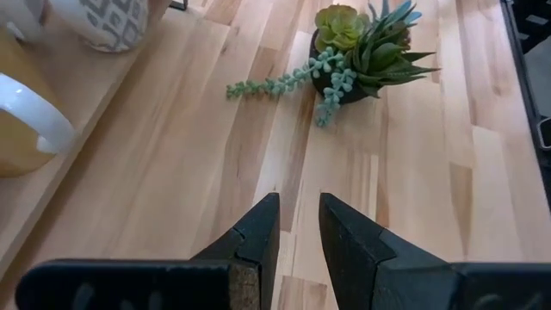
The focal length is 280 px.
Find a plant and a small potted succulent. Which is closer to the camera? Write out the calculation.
Plant: pixel (341, 24), depth ≈ 30.2 cm
Small potted succulent: pixel (362, 58), depth ≈ 27.3 cm
Depths: 27.3 < 30.2
Answer: small potted succulent
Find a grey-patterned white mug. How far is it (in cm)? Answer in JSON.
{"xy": [108, 21], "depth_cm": 23.4}
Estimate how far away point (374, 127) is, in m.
0.349
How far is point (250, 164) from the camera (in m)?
0.298
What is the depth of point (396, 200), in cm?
31.2
